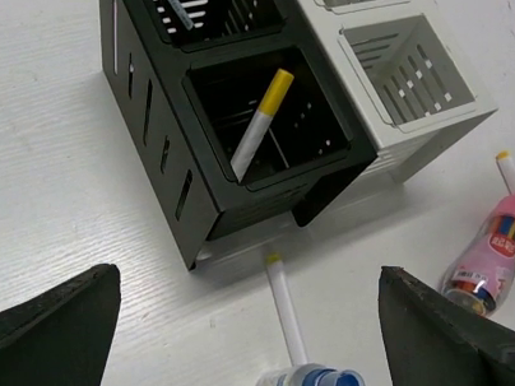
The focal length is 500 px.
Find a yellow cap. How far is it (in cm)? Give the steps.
Location: (275, 94)
Opposite edges: (265, 114), (287, 71)
Span in the image = sqrt((287 - 265)**2 + (114 - 71)**2) = 48 px
Actual span ~ 3.1 cm
Distance from the camera = focal length * actual span / span in the image = 500 * 3.1 / 48 = 32.3 cm
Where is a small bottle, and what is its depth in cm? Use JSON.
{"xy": [476, 283], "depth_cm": 39.2}
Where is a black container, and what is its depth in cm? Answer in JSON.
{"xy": [188, 88], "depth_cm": 28.2}
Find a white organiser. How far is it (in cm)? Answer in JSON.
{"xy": [420, 96], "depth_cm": 38.8}
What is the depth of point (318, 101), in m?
0.315
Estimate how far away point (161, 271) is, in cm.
37.4
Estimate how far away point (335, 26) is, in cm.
32.8
